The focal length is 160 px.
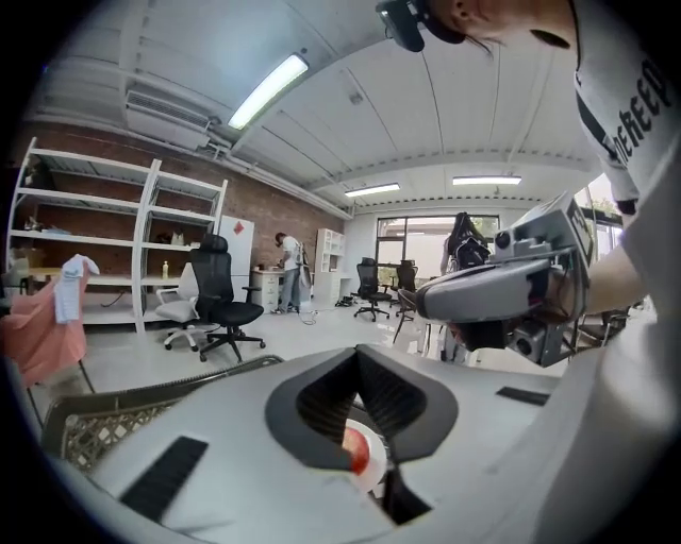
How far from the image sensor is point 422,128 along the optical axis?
1548 millimetres

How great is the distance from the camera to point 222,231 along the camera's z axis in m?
1.737

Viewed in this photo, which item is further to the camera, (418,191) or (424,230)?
(424,230)

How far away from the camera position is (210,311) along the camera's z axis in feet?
3.410

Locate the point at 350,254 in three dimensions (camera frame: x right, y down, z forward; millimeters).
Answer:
(26, -440, 4630)

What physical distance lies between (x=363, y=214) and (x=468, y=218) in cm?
350.7

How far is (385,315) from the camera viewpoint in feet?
9.484

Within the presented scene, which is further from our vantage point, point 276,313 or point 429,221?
point 429,221

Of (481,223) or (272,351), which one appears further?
(481,223)

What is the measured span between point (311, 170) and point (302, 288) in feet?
7.499

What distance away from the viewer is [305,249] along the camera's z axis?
3.698 meters

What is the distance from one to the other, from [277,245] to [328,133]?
81.44 inches

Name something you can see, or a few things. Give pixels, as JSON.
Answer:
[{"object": "plate", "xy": [374, 474]}, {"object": "apple", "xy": [356, 455]}]

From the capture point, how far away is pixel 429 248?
3834 millimetres

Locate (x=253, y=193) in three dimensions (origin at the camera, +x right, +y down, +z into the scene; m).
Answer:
(-1.733, -1.371, 2.485)

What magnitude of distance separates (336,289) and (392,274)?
157.7cm

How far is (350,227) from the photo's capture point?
15.393 feet

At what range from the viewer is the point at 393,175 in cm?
281.5
